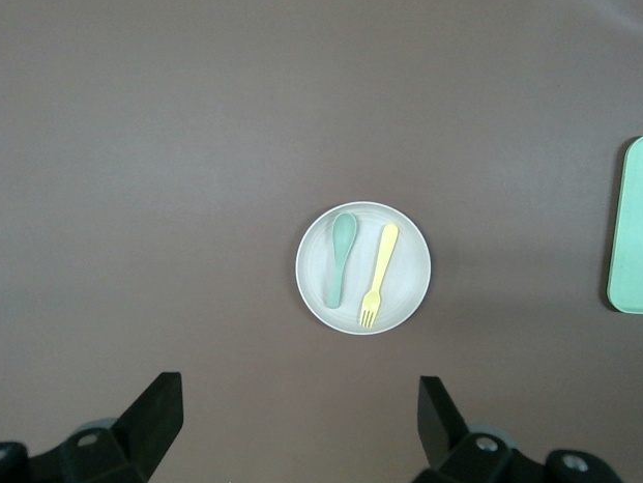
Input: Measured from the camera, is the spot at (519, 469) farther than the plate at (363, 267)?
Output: No.
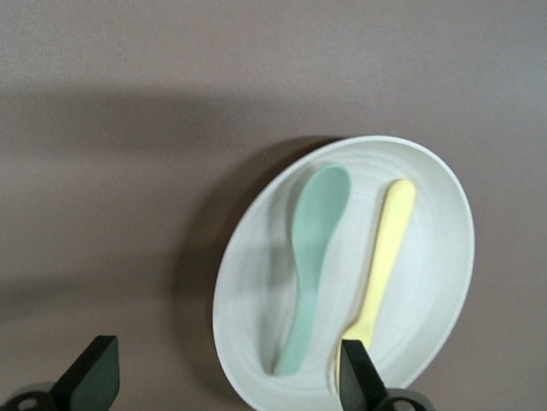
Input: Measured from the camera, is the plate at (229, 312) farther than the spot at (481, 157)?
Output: No.
